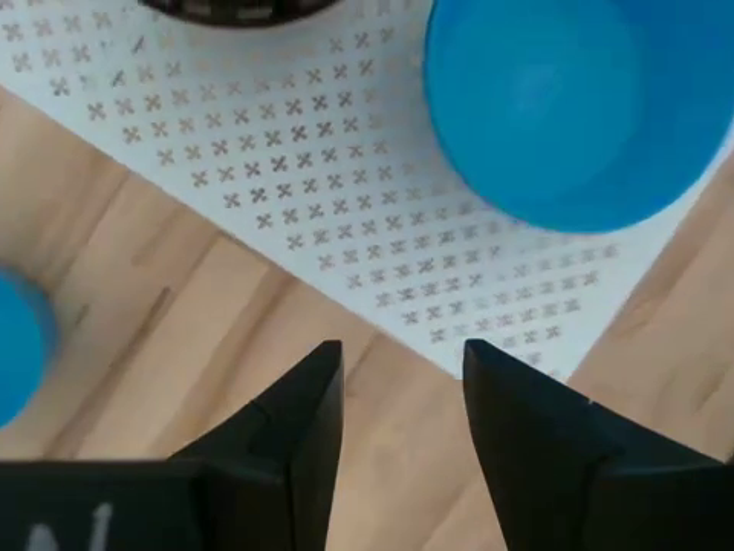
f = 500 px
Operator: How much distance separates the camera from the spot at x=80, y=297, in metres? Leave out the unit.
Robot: 0.339
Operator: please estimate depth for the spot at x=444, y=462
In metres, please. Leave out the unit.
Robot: 0.398
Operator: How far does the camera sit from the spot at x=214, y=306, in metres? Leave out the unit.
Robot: 0.353
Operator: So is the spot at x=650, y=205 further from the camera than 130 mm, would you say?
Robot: yes
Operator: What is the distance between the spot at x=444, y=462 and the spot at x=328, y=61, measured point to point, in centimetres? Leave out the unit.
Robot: 31.6
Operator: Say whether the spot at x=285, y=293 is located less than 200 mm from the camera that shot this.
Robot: no
